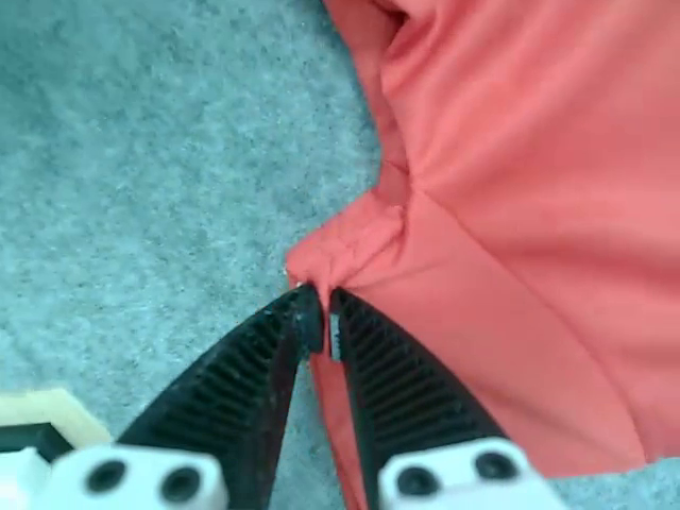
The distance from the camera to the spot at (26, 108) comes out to 12.0 centimeters.
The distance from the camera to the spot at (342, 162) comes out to 14.0 centimeters.
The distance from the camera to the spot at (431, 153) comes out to 13.7 centimeters.
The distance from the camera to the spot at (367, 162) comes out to 14.2 centimeters.
